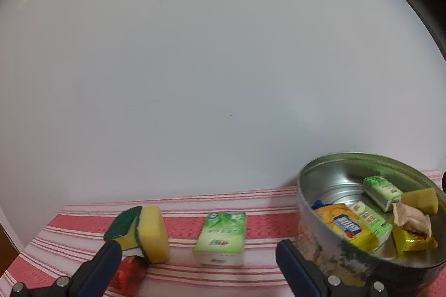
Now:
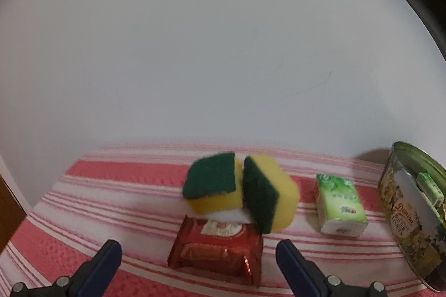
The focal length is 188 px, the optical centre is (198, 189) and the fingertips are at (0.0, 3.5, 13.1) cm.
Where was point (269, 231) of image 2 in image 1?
[151, 262]
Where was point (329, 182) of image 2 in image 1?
[214, 219]
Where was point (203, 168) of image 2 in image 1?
[119, 219]
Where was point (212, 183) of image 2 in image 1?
[116, 230]
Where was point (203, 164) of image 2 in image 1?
[121, 216]
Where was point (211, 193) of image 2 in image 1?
[114, 236]
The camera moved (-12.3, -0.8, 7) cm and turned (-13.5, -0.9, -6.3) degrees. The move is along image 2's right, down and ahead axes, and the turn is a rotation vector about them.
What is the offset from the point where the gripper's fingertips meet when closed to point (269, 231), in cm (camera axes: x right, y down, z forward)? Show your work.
Same point in image 1: (151, 262)
Lens distortion: too large to triangulate
Depth ≈ 15.4 cm
Right of the camera ≈ 6.3 cm
Down from the camera ≈ 3.7 cm
Offset = (right, down, depth) − fingertips = (6.3, 3.7, 15.4) − (0.0, 3.5, 13.1) = (6.3, 0.2, 2.3) cm
Would closing now pinch that exact spot? no
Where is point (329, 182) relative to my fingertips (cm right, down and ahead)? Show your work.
Same point in image 1: (214, 219)
Lens distortion: too large to triangulate
Depth ≈ 16.9 cm
Right of the camera ≈ 14.4 cm
Down from the camera ≈ -0.8 cm
Offset = (right, down, depth) − fingertips = (14.4, -0.8, 16.9) − (0.0, 3.5, 13.1) = (14.4, -4.3, 3.8) cm
Would closing now pinch that exact spot? no
